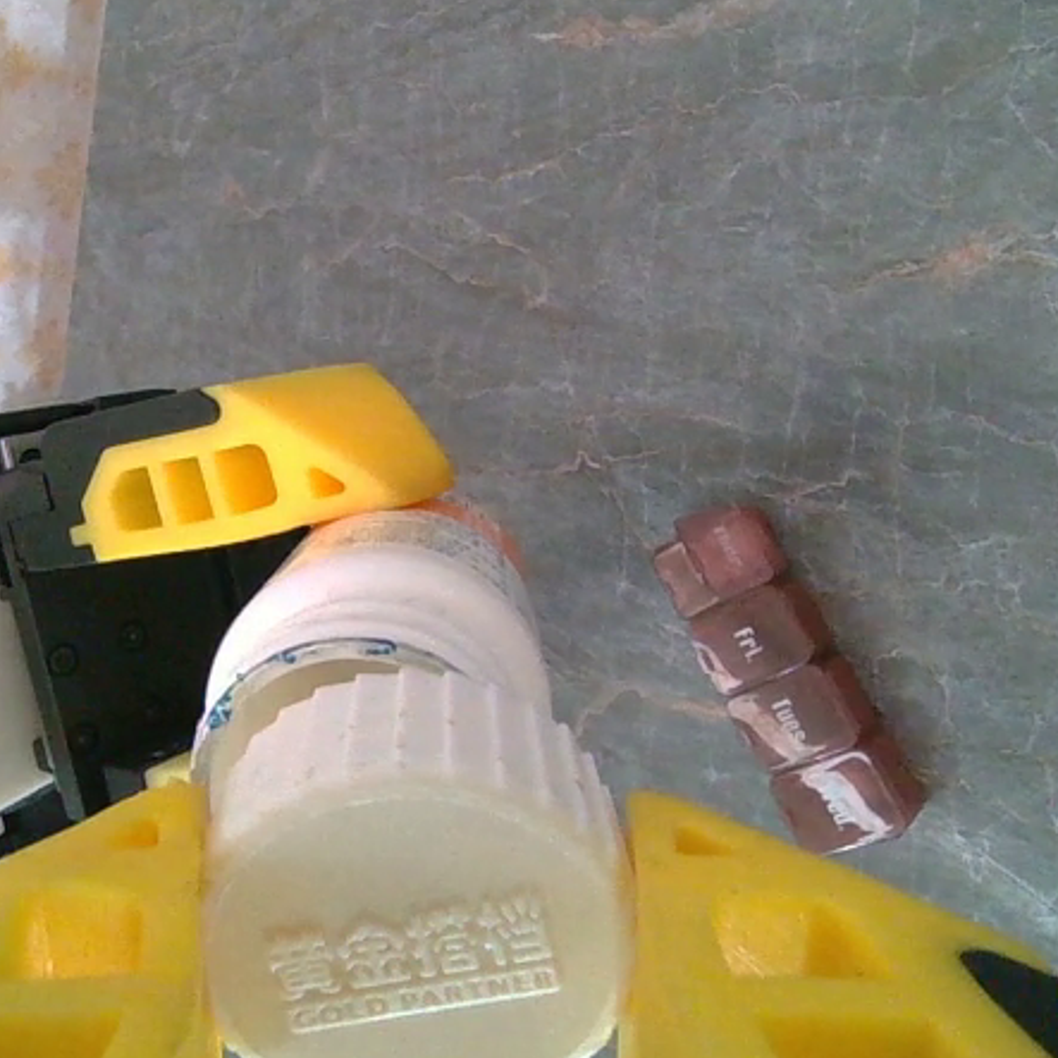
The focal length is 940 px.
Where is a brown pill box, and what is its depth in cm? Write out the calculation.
Location: (810, 715)
Endpoints: (748, 740), (864, 690)
Apparent size = sqrt((864 - 748)**2 + (740 - 690)**2) = 126 px
Actual size ~ 4.1 cm
Depth = focal length * actual size / apparent size = 940 * 4.1 / 126 = 30.6 cm
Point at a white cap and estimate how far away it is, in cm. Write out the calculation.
Location: (416, 913)
Endpoints: (208, 871), (624, 871)
Apparent size = 624 - 208 = 416 px
Actual size ~ 3.3 cm
Depth = focal length * actual size / apparent size = 940 * 3.3 / 416 = 7.5 cm
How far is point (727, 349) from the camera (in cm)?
32.9
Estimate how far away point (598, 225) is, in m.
0.360
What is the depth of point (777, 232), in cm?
31.2
